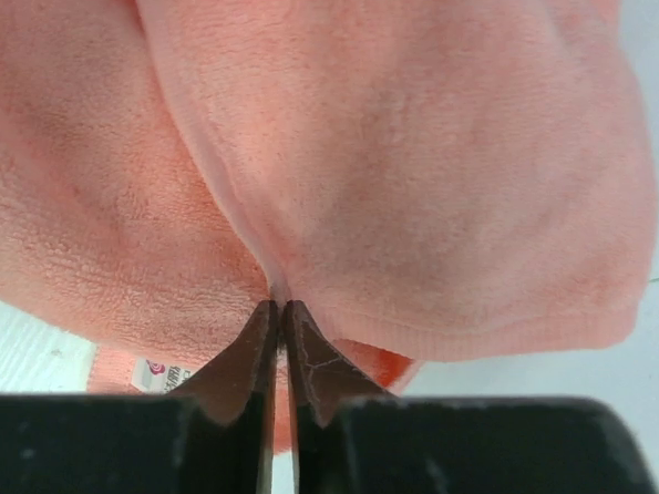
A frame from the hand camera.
Q1. Does the point at (555,404) or the pink towel at (439,154) sit farther from the camera? Tell me briefly.
A1. The farther one is the pink towel at (439,154).

Q2. How far does the point at (240,371) sit from the pink towel at (439,154) (mm)? Tell me briefly.
A2. 101 mm or so.

Q3. The point at (555,404) and the point at (226,288): distance (mm)? Tell me briefly.
A3. Roughly 122 mm.

Q4. Please tell me the depth of the point at (270,39) as seen from the camera. Use mm. Tell me briefly.
A4. 134 mm or so.

Q5. Next: the point at (240,371) or the point at (596,81), which is closer to the camera? Tell me briefly.
A5. Closer: the point at (240,371)

